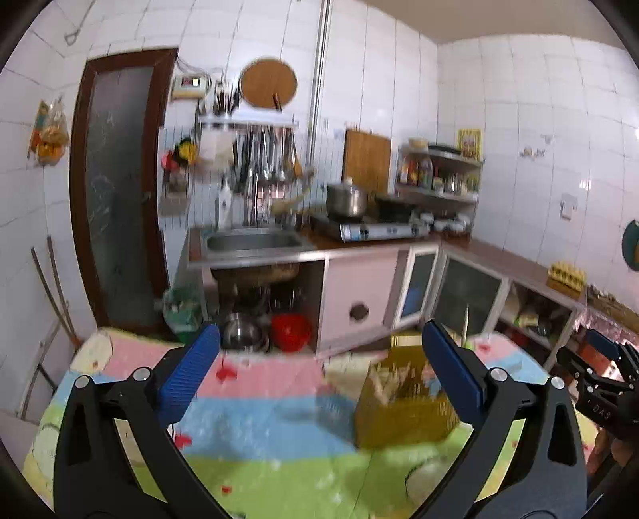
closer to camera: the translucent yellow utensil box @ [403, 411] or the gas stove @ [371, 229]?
The translucent yellow utensil box.
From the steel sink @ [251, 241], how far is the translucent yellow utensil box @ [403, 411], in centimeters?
106.4 centimeters.
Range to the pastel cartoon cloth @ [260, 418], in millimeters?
309 millimeters.
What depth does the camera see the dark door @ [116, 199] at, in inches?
41.4 inches.
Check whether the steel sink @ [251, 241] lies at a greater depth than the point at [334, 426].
Yep.
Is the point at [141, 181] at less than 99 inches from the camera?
Yep.
